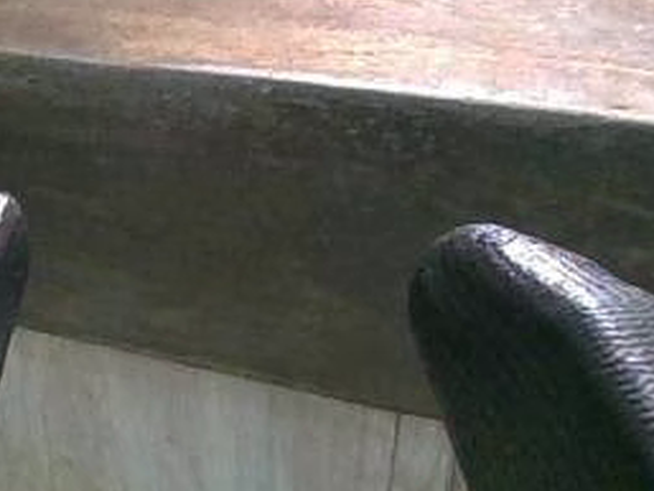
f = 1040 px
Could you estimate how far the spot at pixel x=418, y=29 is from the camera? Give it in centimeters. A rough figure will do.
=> Approximately 21 centimeters.
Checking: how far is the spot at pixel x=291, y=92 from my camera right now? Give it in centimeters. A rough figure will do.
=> 19 centimeters or so.
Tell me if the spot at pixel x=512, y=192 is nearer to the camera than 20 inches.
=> yes
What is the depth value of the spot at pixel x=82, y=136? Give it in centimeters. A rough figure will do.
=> It's roughly 20 centimeters from the lens.
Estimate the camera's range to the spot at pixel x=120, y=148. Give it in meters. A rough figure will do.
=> Approximately 0.20 meters.
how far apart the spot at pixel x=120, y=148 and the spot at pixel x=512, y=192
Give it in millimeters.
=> About 75 millimeters, straight-line.
